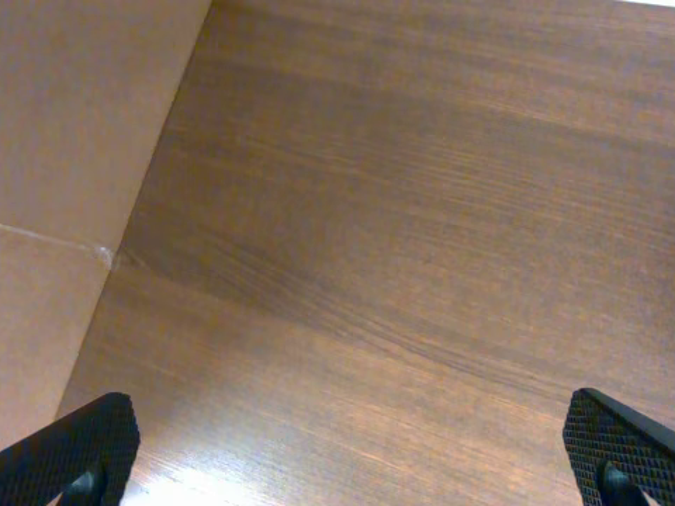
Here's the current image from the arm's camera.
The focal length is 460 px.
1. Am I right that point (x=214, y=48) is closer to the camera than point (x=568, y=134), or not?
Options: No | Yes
No
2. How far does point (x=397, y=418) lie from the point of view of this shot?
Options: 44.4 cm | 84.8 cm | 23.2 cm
44.4 cm
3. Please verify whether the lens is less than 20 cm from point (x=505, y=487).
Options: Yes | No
No
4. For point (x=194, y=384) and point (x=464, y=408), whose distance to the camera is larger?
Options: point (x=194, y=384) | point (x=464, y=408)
point (x=194, y=384)
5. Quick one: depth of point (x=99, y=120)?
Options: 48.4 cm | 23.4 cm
48.4 cm
